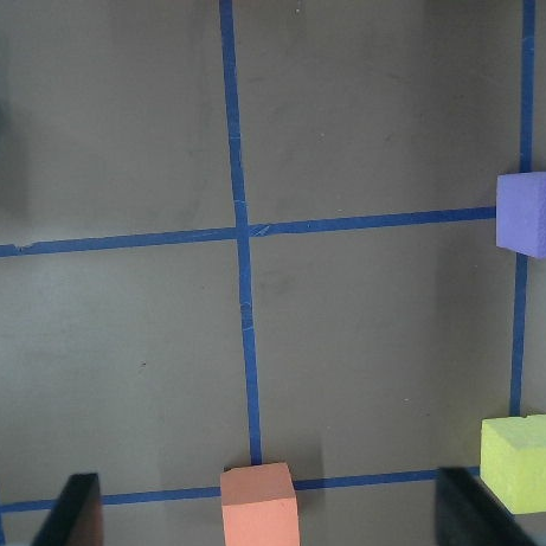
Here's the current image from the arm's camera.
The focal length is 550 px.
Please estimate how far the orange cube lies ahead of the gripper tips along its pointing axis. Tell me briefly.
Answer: 26.8 cm more.
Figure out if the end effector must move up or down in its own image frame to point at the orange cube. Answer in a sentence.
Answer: Shift down, then it points at the orange cube.
